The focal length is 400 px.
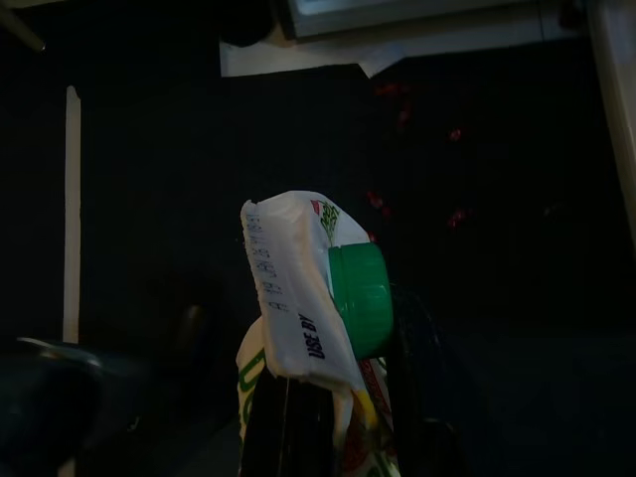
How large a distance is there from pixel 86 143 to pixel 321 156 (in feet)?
1.455

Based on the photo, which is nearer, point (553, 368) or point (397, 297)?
point (397, 297)

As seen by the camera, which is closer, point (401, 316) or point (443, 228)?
point (401, 316)

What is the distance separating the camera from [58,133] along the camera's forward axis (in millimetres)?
758

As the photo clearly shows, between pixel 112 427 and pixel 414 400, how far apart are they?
0.464 metres

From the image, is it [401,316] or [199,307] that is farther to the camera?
[199,307]

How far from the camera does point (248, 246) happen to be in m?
0.086

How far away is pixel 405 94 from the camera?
66.6cm

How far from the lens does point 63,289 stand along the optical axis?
0.710 metres

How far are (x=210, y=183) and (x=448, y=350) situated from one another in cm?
66.7

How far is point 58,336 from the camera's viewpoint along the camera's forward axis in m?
0.700

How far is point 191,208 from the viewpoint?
2.290 feet

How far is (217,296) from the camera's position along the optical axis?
0.667 m

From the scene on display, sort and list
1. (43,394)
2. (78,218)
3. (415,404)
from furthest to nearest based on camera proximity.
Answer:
(78,218) > (43,394) > (415,404)

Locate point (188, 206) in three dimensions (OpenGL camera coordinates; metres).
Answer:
(-0.226, 0.041, -0.699)

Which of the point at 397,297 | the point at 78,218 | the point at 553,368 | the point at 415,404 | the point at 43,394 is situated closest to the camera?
the point at 415,404

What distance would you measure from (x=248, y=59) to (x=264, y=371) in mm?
740

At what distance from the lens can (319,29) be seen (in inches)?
26.44

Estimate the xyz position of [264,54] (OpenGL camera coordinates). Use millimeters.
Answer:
(-95, 313, -718)

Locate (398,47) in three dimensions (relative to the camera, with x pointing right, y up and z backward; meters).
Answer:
(0.137, 0.308, -0.680)

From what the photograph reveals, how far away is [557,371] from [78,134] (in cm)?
90.4

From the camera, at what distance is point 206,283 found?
673mm
